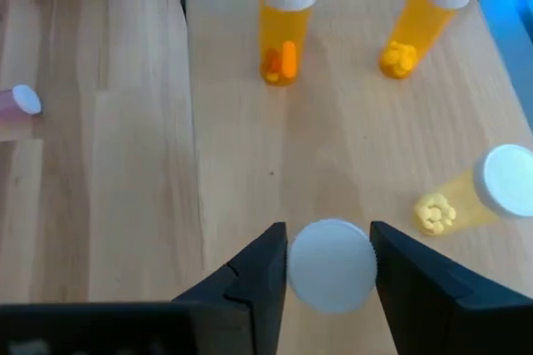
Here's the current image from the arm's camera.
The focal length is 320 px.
- If the picture were rotated 270 degrees clockwise, would the yellow bottle at x=283, y=16 appear below or above the pink bottle at x=14, y=103?
a: below
b: above
- b
- To reach the white cap at x=332, y=255 starting at the pink bottle at x=14, y=103, which would be the wrong way to move in the image, left or right?
a: right
b: left
- b
